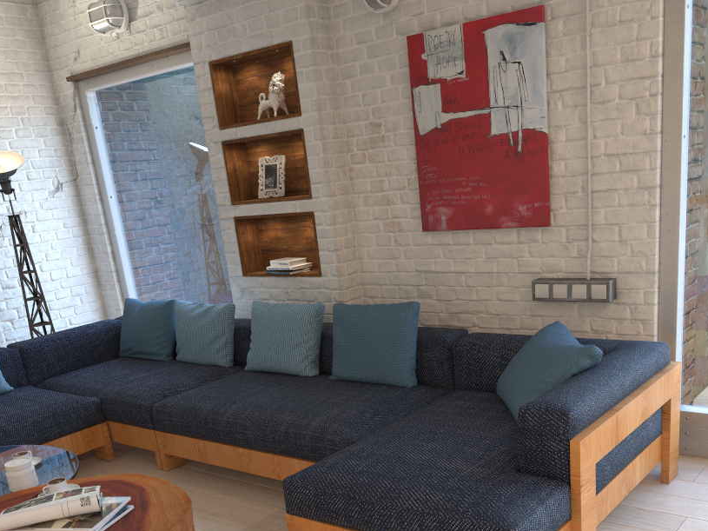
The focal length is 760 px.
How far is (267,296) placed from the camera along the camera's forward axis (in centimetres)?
488

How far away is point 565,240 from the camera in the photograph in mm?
3732

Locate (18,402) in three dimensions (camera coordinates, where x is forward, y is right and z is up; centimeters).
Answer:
(428, -189, -77)

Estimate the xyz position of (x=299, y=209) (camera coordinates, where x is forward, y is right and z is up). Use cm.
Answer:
(458, -31, 31)

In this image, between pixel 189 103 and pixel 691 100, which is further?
pixel 189 103

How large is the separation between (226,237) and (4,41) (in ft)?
7.68

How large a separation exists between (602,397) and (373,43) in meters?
2.41

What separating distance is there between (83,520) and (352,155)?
2700 mm

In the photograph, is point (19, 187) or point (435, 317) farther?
point (19, 187)

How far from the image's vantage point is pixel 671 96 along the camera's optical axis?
3.39m

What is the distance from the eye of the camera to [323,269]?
454cm

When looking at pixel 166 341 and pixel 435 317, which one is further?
pixel 166 341

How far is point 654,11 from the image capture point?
336 cm

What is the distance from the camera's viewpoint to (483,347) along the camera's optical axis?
3.60 metres

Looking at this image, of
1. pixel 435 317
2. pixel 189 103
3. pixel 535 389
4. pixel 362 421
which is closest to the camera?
pixel 535 389

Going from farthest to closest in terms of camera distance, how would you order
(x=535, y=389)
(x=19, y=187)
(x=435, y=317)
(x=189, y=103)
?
(x=19, y=187) > (x=189, y=103) > (x=435, y=317) > (x=535, y=389)

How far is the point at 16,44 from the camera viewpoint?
6020mm

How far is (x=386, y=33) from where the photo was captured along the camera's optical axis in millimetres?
4229

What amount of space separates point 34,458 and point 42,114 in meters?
3.57

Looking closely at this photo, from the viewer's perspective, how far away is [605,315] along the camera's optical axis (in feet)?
12.0

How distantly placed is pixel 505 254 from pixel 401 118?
0.91 meters

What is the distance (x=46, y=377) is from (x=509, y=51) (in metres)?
3.39

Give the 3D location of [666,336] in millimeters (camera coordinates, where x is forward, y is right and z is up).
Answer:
(3500, 1462, -324)
